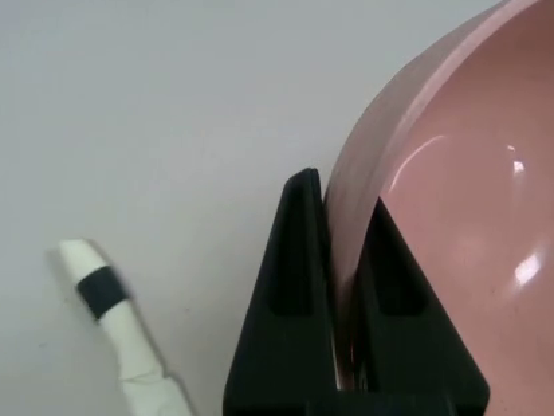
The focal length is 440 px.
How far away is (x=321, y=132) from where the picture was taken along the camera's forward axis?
0.383m

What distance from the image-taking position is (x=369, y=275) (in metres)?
0.082

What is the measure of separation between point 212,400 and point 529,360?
0.174 meters

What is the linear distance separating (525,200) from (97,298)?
234 millimetres

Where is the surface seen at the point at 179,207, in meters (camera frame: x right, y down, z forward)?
(-0.072, 0.000, 0.321)

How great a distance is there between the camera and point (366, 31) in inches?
18.84

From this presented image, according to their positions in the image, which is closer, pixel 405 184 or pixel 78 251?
pixel 405 184

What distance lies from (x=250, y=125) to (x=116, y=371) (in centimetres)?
21.7

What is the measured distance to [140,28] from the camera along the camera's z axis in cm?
42.7

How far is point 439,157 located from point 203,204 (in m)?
0.212

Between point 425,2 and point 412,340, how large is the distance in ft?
1.859

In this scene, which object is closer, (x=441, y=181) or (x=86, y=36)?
(x=441, y=181)

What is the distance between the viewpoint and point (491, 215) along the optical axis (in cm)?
15.3

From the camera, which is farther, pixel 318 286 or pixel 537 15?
pixel 537 15

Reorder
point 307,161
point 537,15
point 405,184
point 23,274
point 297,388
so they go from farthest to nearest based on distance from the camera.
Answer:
point 307,161 → point 23,274 → point 405,184 → point 537,15 → point 297,388

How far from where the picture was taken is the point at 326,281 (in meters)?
0.086

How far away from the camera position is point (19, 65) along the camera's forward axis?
0.379 m

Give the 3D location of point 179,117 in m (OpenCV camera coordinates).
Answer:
(-0.083, -0.076, 0.371)

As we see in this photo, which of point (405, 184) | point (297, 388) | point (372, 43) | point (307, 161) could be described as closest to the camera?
point (297, 388)

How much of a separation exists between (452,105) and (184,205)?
227 millimetres

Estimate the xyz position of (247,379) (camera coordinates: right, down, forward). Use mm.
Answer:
(-5, 26, 66)

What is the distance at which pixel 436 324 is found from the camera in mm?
72

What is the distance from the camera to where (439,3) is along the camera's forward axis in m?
0.538
